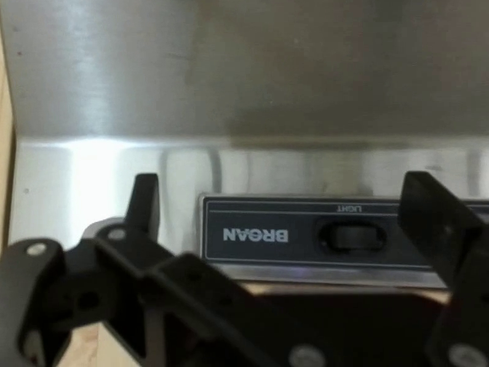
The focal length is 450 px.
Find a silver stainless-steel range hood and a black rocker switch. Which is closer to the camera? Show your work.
Silver stainless-steel range hood: pixel (248, 58), depth ≈ 16.8 cm
Black rocker switch: pixel (355, 235), depth ≈ 19.8 cm
Comparison: 16.8 < 19.8
Closer to the camera: silver stainless-steel range hood
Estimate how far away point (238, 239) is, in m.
0.207
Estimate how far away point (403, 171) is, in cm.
20.2
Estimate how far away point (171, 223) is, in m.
0.213
